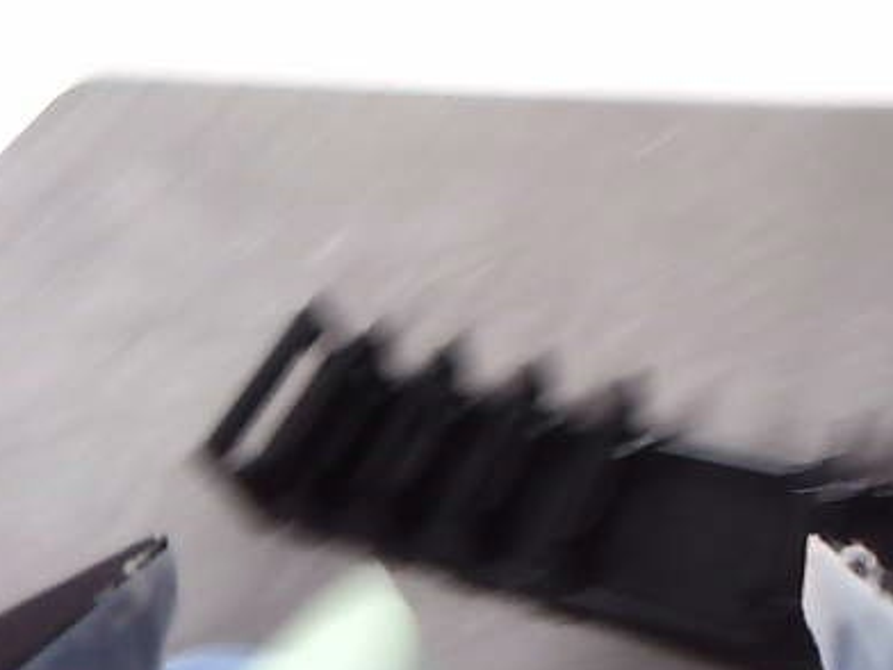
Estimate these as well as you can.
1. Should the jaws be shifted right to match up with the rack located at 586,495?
Yes
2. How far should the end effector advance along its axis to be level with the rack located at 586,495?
36.2 cm
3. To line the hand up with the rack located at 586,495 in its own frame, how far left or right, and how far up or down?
Right: 4.0 cm / down: 18.6 cm
